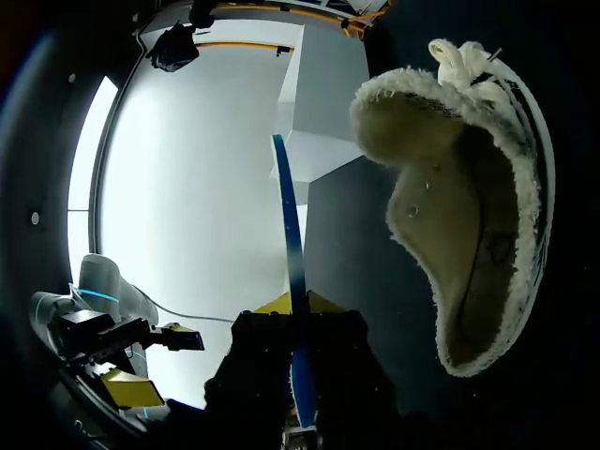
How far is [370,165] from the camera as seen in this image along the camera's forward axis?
30.9cm

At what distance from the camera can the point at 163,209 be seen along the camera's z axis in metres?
1.212

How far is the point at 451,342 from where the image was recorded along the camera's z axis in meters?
0.096

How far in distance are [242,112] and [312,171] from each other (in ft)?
3.864

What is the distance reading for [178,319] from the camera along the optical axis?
123.2 centimetres

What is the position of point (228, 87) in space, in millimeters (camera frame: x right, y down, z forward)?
(-590, -1084, 1234)

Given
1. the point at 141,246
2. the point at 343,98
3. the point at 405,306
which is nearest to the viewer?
the point at 405,306

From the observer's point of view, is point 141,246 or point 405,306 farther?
point 141,246

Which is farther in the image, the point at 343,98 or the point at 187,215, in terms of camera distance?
the point at 187,215

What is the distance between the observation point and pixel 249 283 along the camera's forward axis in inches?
56.89

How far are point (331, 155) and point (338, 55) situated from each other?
0.687 ft

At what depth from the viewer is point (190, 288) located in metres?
1.310

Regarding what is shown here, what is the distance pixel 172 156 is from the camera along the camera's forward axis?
1198 millimetres

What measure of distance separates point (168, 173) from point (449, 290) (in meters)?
1.610

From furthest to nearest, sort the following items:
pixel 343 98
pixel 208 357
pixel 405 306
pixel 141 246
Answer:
pixel 208 357, pixel 141 246, pixel 343 98, pixel 405 306

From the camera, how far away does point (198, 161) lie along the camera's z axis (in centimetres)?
126.5

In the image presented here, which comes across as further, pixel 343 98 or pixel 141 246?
pixel 141 246

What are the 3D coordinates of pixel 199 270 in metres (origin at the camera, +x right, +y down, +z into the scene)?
(-0.779, 0.361, 1.329)

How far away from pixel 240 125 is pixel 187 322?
1.611m

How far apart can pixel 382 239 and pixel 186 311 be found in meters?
1.638

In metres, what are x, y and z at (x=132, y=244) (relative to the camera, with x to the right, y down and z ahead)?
(-1.341, 0.169, 1.132)

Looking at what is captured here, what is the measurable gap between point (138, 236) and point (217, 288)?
77.3 cm

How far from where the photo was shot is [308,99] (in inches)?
10.24
